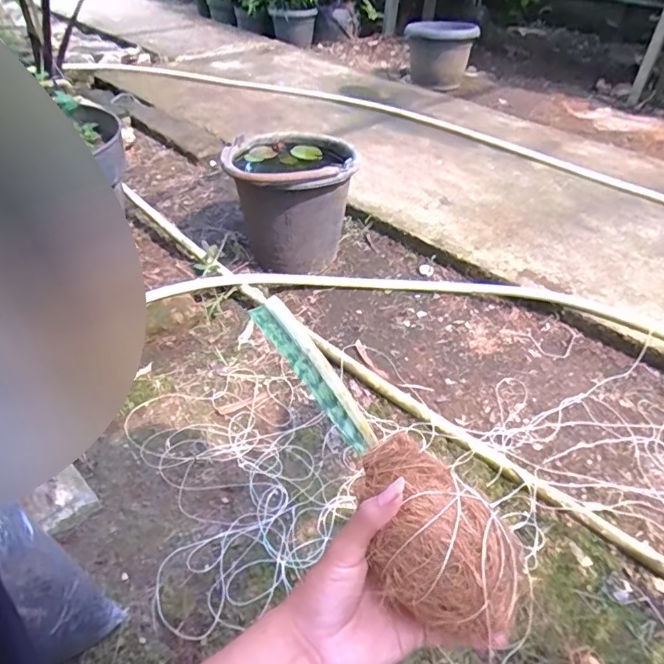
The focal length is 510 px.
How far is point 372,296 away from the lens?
3.615ft

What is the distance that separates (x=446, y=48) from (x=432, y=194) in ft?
4.08

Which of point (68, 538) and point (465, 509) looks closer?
point (465, 509)

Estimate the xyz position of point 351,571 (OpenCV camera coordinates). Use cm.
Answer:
(1.2, 14.2, 30.5)

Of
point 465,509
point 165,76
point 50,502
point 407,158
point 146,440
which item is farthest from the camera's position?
point 165,76

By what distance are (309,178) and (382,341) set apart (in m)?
0.34

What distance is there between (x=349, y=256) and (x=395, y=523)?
970mm

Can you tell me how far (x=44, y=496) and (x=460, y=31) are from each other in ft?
7.49

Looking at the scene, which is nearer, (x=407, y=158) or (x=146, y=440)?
(x=146, y=440)

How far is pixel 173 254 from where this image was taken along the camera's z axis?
117.6 cm

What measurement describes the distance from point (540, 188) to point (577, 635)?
3.889 feet

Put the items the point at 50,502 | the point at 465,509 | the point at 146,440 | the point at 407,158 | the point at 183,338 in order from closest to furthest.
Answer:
the point at 465,509, the point at 50,502, the point at 146,440, the point at 183,338, the point at 407,158

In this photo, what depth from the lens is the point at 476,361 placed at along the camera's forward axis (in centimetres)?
95.9

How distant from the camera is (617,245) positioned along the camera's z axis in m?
1.23

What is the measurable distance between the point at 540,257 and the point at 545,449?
527 mm

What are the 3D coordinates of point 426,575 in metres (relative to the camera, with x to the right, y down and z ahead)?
(0.052, 0.135, 0.282)

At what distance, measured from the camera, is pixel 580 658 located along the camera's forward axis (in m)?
0.58

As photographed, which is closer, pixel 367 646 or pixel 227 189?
pixel 367 646

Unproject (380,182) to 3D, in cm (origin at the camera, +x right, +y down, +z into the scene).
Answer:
(13.5, -41.1, 140.9)

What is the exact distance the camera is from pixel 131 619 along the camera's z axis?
0.60m

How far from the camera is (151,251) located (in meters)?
1.20

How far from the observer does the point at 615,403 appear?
2.910 feet

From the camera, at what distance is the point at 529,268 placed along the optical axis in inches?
44.29
